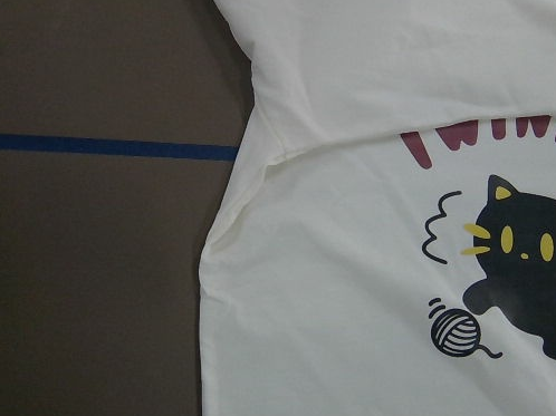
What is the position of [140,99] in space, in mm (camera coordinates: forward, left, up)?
(338, 89, 70)

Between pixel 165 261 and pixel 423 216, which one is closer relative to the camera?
pixel 165 261

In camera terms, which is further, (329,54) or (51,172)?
(329,54)

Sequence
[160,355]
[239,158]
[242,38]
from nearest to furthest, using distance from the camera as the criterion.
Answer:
[160,355] < [239,158] < [242,38]

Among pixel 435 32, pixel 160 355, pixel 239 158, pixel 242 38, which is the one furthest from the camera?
pixel 435 32

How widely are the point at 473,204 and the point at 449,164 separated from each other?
3.3 centimetres

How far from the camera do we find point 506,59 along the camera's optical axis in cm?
39.1

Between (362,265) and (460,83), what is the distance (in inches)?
6.23

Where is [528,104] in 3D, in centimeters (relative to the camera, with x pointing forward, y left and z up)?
(38.4, -18.7, 7.7)

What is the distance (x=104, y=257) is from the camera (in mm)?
310

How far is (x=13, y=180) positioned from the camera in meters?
0.313

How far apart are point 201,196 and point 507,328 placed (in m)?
0.217

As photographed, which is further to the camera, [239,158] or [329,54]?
[329,54]

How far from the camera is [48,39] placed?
0.337m

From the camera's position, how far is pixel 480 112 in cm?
37.5

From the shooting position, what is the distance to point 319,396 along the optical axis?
311 mm

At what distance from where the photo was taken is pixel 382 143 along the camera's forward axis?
1.173 ft

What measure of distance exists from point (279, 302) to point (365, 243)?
68 millimetres

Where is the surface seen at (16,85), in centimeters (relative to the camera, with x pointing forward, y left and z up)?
(32.7, 16.3, 7.7)

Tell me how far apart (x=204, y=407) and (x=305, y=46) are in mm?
246

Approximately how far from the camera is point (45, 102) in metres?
0.327

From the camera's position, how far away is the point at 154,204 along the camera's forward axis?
0.323 m

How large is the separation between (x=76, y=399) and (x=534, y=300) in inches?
11.59
